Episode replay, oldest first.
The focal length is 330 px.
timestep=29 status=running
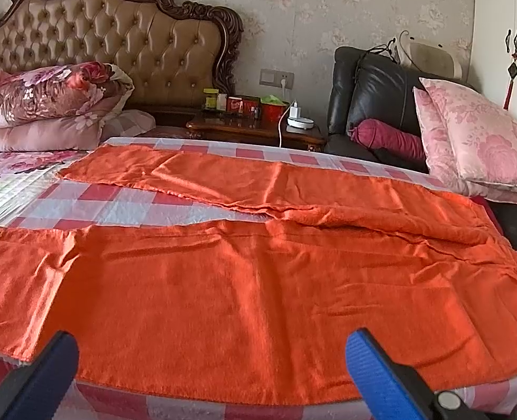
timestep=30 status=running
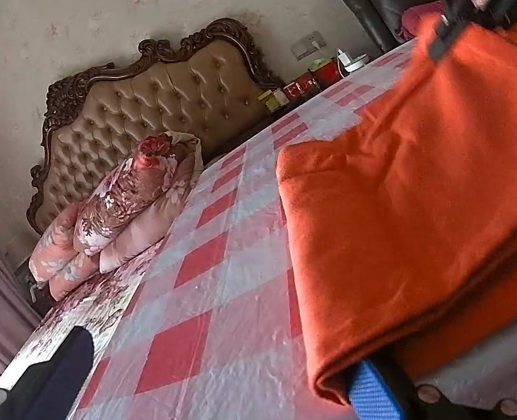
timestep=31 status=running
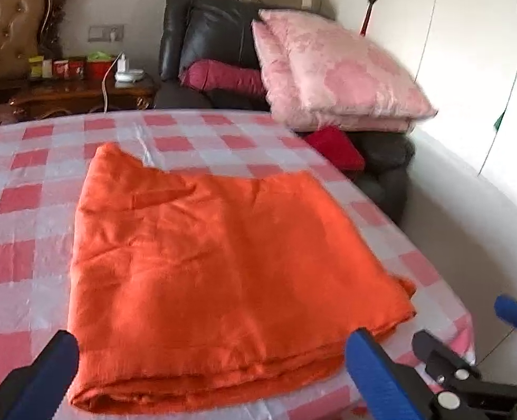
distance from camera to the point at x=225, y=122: 616 mm
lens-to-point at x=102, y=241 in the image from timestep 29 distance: 332 mm
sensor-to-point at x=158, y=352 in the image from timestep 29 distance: 223 mm
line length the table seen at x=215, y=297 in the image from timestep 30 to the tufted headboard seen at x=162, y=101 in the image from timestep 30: 1613 mm
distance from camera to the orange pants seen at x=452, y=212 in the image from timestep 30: 127 mm
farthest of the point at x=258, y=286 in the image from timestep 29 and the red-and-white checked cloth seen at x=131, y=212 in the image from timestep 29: the red-and-white checked cloth seen at x=131, y=212 in the image from timestep 29
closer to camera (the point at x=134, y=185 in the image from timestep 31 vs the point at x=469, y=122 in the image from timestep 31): the point at x=134, y=185 in the image from timestep 31
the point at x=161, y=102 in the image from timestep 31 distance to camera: 1060 mm
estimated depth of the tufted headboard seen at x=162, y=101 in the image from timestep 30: 1620 mm
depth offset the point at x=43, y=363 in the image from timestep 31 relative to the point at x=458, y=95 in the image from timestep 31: -855 mm
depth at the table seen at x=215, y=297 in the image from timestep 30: 216 mm
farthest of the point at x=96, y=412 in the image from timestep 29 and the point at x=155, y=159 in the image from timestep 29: the point at x=155, y=159 in the image from timestep 29
